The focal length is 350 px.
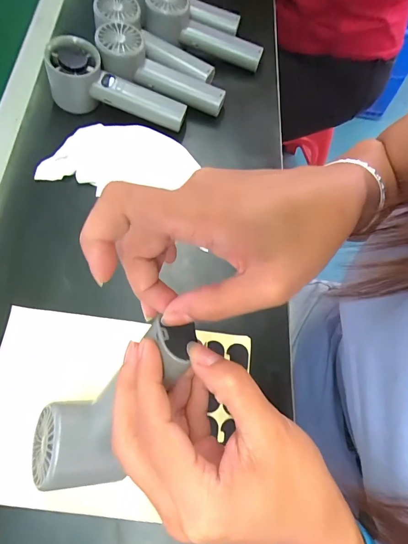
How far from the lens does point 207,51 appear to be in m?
0.450

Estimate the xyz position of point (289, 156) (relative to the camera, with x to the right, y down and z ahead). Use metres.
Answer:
(0.325, -0.440, 1.316)

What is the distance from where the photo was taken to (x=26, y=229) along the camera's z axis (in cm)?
34.5

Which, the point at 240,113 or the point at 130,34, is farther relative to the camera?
the point at 240,113

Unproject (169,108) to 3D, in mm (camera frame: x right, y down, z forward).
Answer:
(-40, -187, 396)

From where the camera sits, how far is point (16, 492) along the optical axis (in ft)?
0.870

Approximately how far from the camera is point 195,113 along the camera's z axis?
42.4 cm

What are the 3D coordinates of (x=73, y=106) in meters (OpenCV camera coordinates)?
(-0.152, -0.193, 0.404)

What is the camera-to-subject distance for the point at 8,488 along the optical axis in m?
0.266

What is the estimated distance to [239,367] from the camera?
17.0cm

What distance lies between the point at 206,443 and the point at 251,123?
400 millimetres

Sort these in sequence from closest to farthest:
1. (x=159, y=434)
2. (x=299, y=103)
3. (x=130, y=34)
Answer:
(x=159, y=434) → (x=130, y=34) → (x=299, y=103)

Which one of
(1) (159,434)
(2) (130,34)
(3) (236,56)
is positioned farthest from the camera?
(3) (236,56)

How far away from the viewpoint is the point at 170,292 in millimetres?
185

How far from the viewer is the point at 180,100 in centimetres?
40.9

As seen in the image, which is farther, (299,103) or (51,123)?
(299,103)

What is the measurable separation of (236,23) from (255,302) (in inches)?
17.92

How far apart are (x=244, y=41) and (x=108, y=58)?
17.7 centimetres

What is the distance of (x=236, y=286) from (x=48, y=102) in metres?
0.372

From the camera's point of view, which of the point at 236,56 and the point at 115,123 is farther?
the point at 236,56

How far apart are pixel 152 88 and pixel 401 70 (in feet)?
4.096

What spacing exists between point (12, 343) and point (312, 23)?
675 mm

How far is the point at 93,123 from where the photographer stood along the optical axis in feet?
1.325
